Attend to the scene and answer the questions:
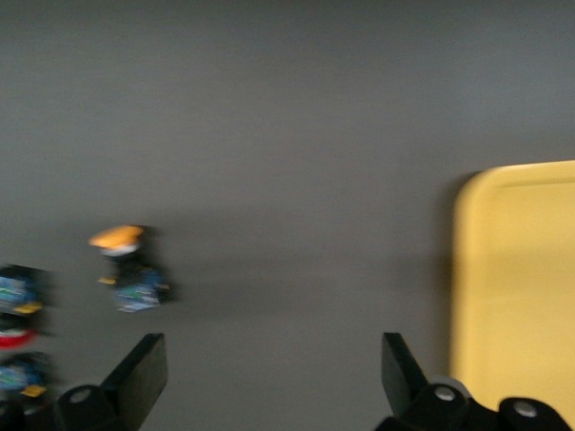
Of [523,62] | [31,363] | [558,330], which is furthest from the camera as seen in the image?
[31,363]

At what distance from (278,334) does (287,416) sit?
0.335 ft

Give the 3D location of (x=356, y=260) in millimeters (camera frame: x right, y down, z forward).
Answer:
(67, 43, 356)

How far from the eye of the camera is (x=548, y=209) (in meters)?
0.328

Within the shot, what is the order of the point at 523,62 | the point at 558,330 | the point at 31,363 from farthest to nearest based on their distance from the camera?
the point at 31,363 > the point at 558,330 > the point at 523,62

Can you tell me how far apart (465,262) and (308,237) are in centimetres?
14.2

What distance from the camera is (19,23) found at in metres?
0.328

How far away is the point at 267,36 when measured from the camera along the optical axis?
31.5 cm

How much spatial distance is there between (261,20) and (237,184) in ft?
0.470

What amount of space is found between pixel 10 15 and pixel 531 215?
49.9 cm

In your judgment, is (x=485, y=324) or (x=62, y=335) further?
(x=62, y=335)

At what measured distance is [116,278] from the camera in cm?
34.8

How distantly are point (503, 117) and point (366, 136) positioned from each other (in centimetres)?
11.8

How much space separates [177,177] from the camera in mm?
350

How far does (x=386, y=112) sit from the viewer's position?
1.056ft

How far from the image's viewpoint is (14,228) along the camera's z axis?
0.375 metres

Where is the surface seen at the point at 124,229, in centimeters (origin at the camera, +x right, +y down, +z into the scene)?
(-15.6, 1.4, 35.3)

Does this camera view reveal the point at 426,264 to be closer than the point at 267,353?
Yes

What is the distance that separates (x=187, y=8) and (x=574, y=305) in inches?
17.72

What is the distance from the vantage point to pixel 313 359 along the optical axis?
15.17 inches

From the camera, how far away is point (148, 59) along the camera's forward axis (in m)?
0.327

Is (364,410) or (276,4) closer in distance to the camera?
(276,4)

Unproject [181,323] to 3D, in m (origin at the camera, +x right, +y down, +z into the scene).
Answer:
(-0.112, 0.114, 0.387)
